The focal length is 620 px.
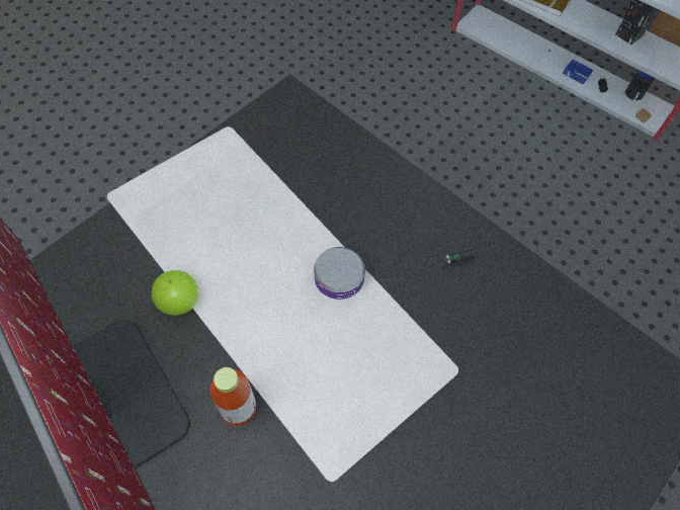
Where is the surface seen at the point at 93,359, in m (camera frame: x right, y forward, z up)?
(-0.375, 0.955, -0.160)

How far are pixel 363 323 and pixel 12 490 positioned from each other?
21.72 inches

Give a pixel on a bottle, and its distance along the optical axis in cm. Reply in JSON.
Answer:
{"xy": [233, 396], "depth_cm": 82.4}

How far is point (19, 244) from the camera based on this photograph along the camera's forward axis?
3.010 ft

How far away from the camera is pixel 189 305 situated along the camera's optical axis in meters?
0.968

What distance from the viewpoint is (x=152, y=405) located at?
922 mm

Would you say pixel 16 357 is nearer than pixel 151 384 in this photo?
Yes

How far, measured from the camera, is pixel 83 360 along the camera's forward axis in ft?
3.129

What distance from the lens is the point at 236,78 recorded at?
220.7cm

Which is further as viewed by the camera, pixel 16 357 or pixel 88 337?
pixel 88 337

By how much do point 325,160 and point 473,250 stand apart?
1.075 feet

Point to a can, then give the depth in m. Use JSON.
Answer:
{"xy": [339, 272], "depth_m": 1.006}

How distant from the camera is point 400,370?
962mm

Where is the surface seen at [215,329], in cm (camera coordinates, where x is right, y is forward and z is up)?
(-19.9, 99.1, -11.9)

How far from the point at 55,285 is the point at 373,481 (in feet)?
1.968

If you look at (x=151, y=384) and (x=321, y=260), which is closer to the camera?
(x=151, y=384)

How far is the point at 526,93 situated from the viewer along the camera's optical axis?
2208mm

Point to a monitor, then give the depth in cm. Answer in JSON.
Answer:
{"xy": [53, 357], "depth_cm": 68.1}

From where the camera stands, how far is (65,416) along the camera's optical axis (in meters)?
0.580

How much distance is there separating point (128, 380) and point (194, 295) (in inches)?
6.25
